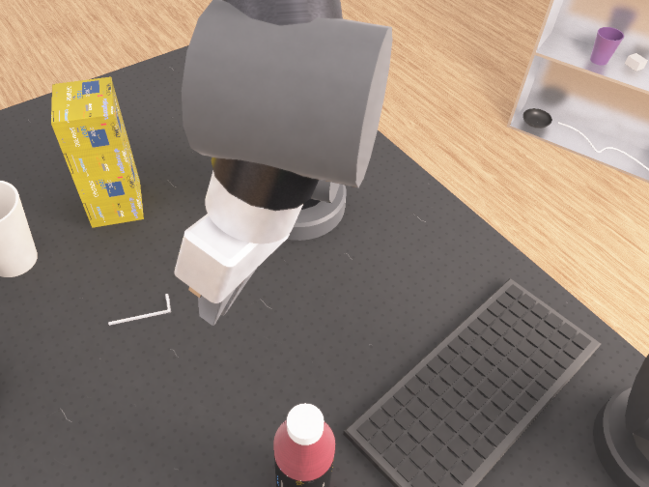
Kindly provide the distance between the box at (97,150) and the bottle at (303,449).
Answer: 44.6 centimetres.
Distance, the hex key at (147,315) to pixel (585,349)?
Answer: 52.4 centimetres.
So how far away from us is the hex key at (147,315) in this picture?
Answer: 72.4 centimetres.
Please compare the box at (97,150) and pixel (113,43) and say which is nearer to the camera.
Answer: The box at (97,150).
